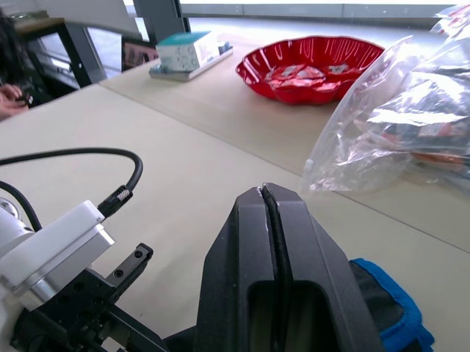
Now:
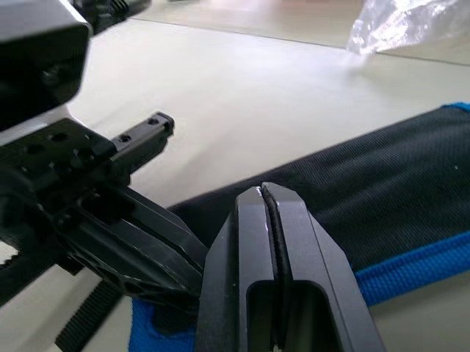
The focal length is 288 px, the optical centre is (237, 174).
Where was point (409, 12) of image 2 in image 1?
[343, 167]
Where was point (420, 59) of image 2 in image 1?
[352, 198]
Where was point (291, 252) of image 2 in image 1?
on the gripper
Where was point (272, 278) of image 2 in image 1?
on the gripper
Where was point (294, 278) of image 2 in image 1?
on the gripper
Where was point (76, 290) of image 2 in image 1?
out of view
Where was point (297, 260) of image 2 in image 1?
on the gripper
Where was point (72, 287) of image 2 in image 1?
out of view
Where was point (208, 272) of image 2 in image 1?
on the gripper
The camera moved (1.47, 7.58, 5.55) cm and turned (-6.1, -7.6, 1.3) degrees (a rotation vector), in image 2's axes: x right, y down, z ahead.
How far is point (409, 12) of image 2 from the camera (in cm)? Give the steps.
Match in image 1: (343, 167)
Lens distortion: small
With the camera's turn undone = (343, 167) rotated by (6.1, 7.6, -1.3) degrees = (390, 132)
Disparity in y = 132 − 12 = 120 px
Pixels from centre = 132 − 174 = -42 px
Depth = (focal length × move down − pixels from centre × move ahead) / disparity = (288 × 7.58 − (-42) × 5.55) / 120 = (2183.04 − (-233.1)) / 120 = 2416.14 / 120 = 20.1 cm
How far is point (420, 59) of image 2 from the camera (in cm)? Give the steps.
Match in image 1: (352, 198)
Lens distortion: small
With the camera's turn undone = (352, 198) rotated by (6.1, 7.6, -1.3) degrees = (399, 165)
Disparity in y = 165 − 59 = 106 px
Pixels from centre = 165 − 174 = -9 px
Depth = (focal length × move down − pixels from centre × move ahead) / disparity = (288 × 7.58 − (-9) × 5.55) / 106 = (2183.04 − (-49.95)) / 106 = 2232.99 / 106 = 21.1 cm
